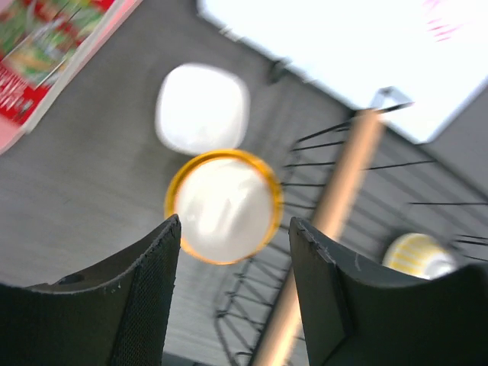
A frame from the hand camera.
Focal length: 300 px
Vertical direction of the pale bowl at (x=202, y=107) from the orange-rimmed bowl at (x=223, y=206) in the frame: up
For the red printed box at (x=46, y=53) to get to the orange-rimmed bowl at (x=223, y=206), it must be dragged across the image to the right.
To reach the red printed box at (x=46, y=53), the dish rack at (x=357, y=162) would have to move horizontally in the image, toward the left.
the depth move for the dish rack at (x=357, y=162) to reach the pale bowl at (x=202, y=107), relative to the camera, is farther
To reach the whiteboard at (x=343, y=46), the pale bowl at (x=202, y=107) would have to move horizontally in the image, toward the right.
